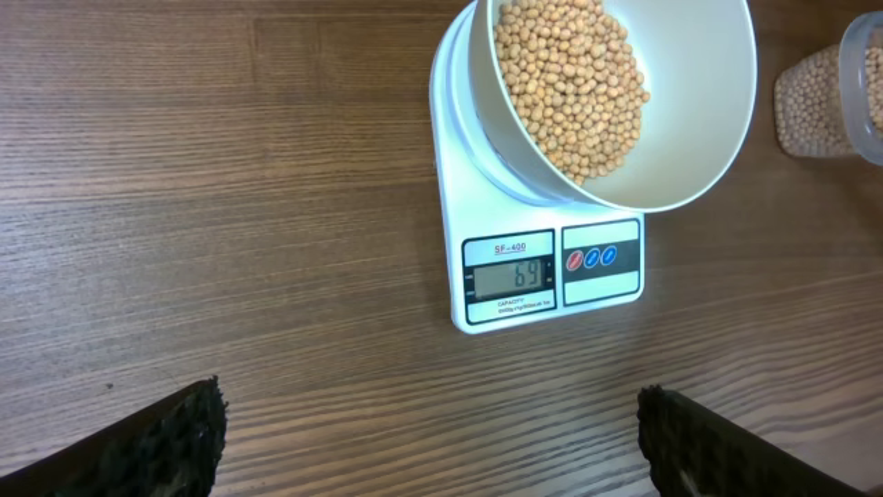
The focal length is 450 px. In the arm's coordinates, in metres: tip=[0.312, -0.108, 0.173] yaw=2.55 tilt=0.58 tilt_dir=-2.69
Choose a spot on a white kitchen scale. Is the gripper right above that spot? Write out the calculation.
White kitchen scale: pixel (544, 249)
Spot straight below the gripper: (344, 316)
Offset right in the picture ≈ 0.127 m
Offset up in the picture ≈ 0.043 m
Picture right, in the arm's axes = (cos(yaw), sin(yaw)) = (cos(2.55), sin(2.55)) = (-0.830, 0.558)
Picture up, in the arm's axes = (-sin(yaw), cos(yaw)) = (-0.558, -0.830)
Move = offset right × picture right + offset up × picture up = 0.127 × (-0.830, 0.558) + 0.043 × (-0.558, -0.830) = (-0.129, 0.035) m
Target = tip + move = (0.312, -0.108) + (-0.129, 0.035) = (0.183, -0.073) m
Length of the move = √((-0.129)² + 0.035²) = 0.134 m
Lined up (within 0.02 m)? 0.134 ≥ 0.02, so no
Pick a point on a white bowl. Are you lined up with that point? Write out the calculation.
White bowl: pixel (691, 35)
Spot straight below the gripper: (344, 316)
Offset right in the picture ≈ 0.195 m
Offset up in the picture ≈ 0.172 m
Picture right, in the arm's axes = (cos(yaw), sin(yaw)) = (cos(2.55), sin(2.55)) = (-0.830, 0.558)
Picture up, in the arm's axes = (-sin(yaw), cos(yaw)) = (-0.558, -0.830)
Move = offset right × picture right + offset up × picture up = 0.195 × (-0.830, 0.558) + 0.172 × (-0.558, -0.830) = (-0.258, -0.034) m
Target = tip + move = (0.312, -0.108) + (-0.258, -0.034) = (0.054, -0.142) m
Length of the move = √((-0.258)² + (-0.034)²) = 0.260 m
Lined up (within 0.02 m)? 0.260 ≥ 0.02, so no
